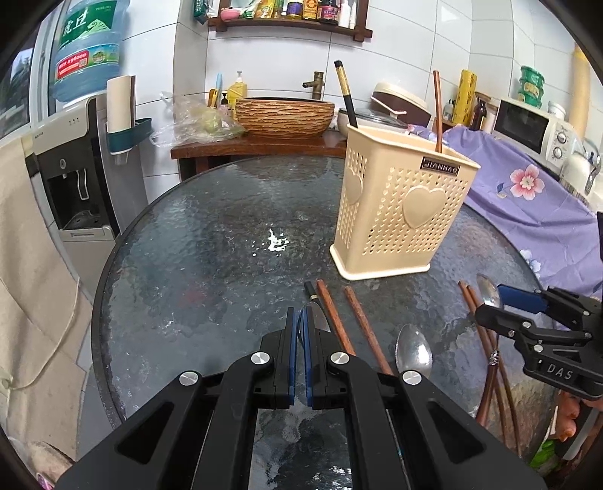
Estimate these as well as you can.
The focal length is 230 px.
How much more remote from the camera is the spot at pixel (415, 75) than the spot at pixel (270, 279) (cm)? Number only.
=> 63.3
the spot at pixel (183, 176) further than 100 cm from cam
Write 1 for yes and 0 for no.
=> 0
Is the spot at pixel (247, 246) nearer the camera than the spot at pixel (317, 88) is? Write 1 for yes and 0 for no.
=> 1
Which one is less deep in the scene, the spot at pixel (197, 137) or the spot at pixel (292, 357)?
=> spot at pixel (292, 357)
how far the spot at pixel (317, 88) from the spot at pixel (415, 75)
Answer in cm. Number only.
=> 60.2
I'm wondering how far the spot at pixel (292, 357) is from the spot at pixel (197, 137). Answer in cm. Number only.
=> 82.8
